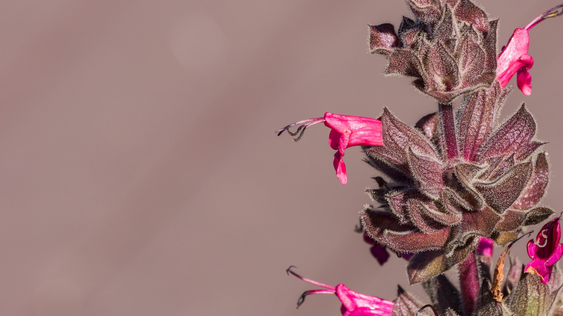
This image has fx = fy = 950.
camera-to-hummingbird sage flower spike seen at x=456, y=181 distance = 24.5 centimeters
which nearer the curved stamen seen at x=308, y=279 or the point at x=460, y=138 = the point at x=460, y=138
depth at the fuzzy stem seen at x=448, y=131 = 25.3 centimeters
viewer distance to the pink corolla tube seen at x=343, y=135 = 25.0 centimeters
